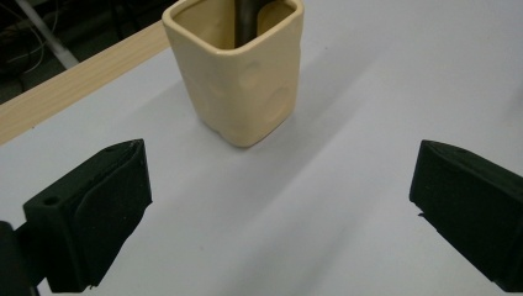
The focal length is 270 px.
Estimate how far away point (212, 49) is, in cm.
16.4
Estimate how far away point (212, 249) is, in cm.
20.2
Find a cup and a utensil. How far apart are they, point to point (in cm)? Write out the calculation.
Cup: pixel (247, 74), depth ≈ 17.8 cm
Utensil: pixel (249, 21), depth ≈ 21.1 cm
Offset across the image ≈ 5.1 cm
Depth offset = 21.1 - 17.8 = 3.3 cm
Distance = √(offset across the image² + depth offset²) = √(5.1² + 3.3²) = 6.1 cm
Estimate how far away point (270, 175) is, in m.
0.234
